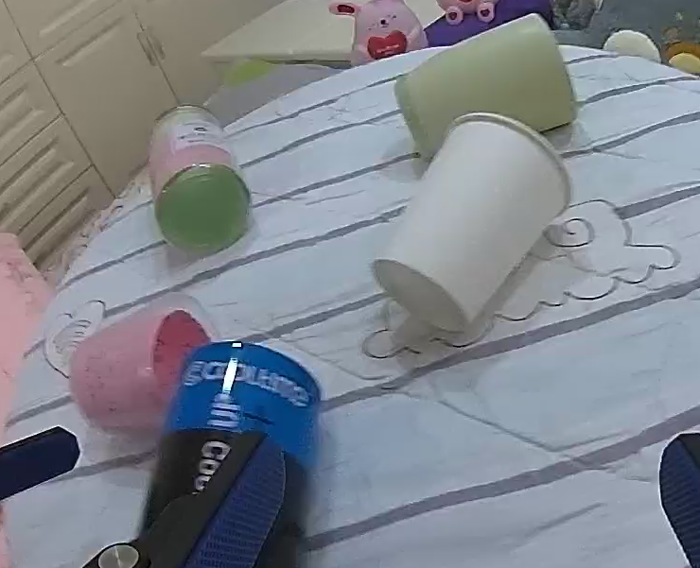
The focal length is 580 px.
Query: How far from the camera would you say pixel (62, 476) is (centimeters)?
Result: About 29.8 centimeters from the camera.
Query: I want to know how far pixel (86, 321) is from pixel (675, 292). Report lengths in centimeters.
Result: Around 37.6 centimeters.
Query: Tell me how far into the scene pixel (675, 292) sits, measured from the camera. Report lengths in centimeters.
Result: It's roughly 23.7 centimeters from the lens.
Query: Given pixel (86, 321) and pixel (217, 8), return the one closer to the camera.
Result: pixel (86, 321)
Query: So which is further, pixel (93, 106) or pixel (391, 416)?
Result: Pixel (93, 106) is deeper.
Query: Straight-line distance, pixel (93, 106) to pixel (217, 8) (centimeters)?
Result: Just about 59.2 centimeters.
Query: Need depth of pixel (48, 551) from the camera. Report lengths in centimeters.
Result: The camera is 26.4 centimeters from pixel (48, 551).
